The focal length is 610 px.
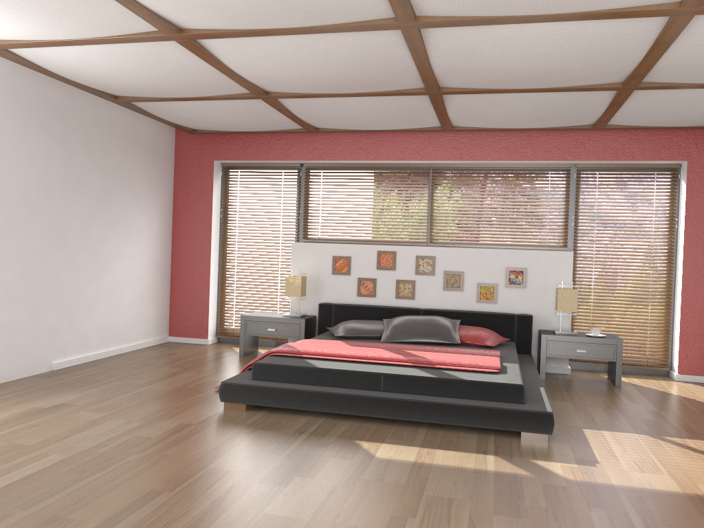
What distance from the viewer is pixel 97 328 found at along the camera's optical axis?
5807mm

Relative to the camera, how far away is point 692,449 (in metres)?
3.65

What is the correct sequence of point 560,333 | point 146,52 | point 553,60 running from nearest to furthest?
point 553,60
point 146,52
point 560,333

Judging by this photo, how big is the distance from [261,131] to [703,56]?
4193 mm

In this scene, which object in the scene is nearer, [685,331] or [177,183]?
[685,331]

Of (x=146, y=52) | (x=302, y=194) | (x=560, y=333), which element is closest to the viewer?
(x=146, y=52)

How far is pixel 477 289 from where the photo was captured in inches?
243

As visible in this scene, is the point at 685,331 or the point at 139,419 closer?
the point at 139,419

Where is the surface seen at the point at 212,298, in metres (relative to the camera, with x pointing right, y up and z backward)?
(-1.61, -0.39, -7.05)

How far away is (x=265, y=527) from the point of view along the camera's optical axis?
2.41 metres

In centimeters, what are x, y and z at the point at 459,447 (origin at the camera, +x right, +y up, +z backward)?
(62, -106, -353)

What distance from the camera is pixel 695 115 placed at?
491 cm

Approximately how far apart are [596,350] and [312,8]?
3981 millimetres

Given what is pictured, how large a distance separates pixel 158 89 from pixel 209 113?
0.85 m

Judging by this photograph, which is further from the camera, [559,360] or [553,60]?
[559,360]

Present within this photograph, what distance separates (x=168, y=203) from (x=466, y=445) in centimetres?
472

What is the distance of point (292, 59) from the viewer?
3.92m

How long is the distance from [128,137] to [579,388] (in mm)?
4927

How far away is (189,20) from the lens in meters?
3.42

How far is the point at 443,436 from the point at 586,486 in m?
0.95

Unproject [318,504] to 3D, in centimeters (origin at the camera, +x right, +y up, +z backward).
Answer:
(-15, -105, -266)

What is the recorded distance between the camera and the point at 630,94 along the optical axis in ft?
14.9

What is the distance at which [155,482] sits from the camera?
9.28 feet
